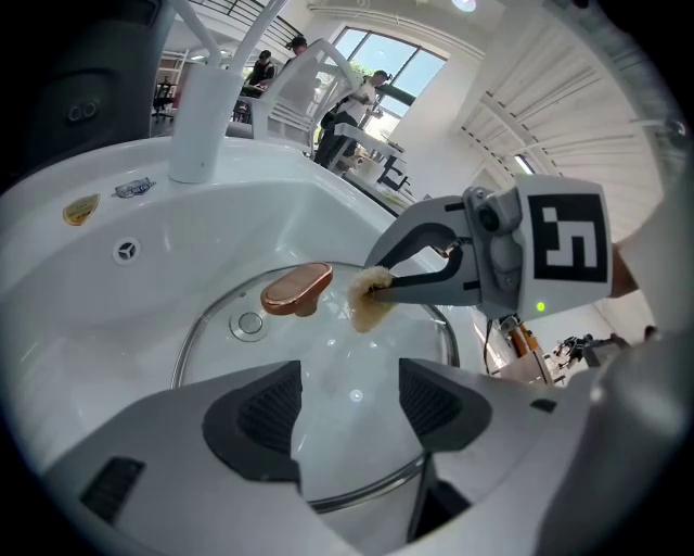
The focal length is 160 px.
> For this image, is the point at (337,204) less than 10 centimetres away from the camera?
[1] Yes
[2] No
2
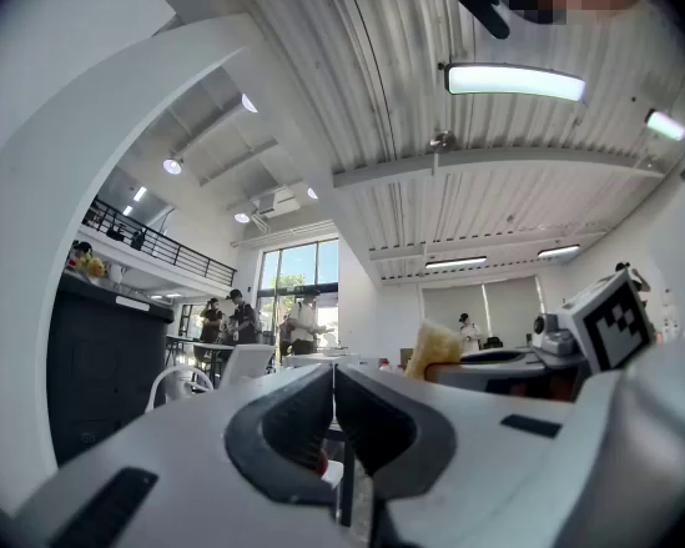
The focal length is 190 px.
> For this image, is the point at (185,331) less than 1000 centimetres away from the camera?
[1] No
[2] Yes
2
